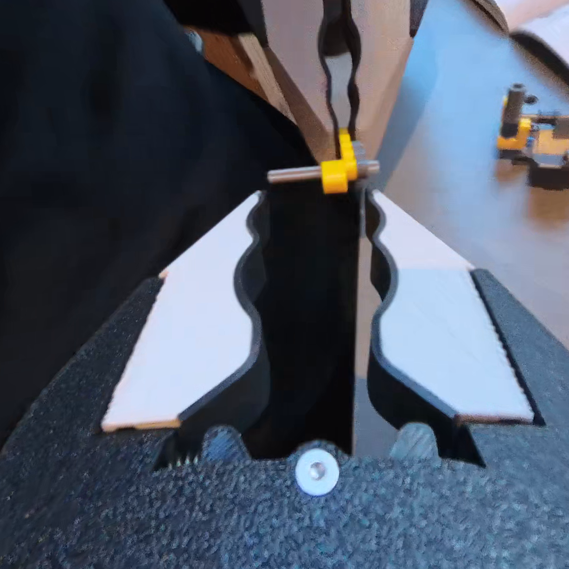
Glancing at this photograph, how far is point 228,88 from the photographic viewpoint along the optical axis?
8.11 inches

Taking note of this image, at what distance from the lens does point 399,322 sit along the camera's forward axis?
0.262 feet

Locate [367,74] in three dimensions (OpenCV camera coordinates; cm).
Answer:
(3.3, -8.3, 13.4)

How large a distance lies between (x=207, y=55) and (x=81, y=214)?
0.852m

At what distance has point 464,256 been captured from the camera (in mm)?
165

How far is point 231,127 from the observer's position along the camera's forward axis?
0.192 metres

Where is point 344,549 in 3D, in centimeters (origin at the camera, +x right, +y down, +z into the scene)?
(0.8, 3.1, 4.9)

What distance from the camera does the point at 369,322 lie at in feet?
0.565

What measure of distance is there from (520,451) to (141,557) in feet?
0.178

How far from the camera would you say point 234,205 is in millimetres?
182

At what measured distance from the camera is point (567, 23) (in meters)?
0.168

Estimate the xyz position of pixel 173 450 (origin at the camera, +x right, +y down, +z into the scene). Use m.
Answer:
(-0.017, 0.026, 0.067)

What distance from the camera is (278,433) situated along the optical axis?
6.99 inches

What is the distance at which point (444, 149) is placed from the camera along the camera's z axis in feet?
0.614
